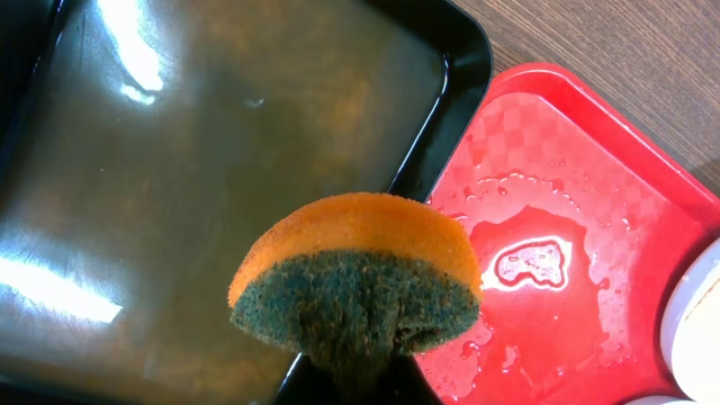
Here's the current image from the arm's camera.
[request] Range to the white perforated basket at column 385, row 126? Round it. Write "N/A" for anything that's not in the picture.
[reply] N/A
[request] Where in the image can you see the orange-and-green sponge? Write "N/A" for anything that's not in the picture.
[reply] column 354, row 276
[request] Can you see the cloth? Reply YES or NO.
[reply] NO
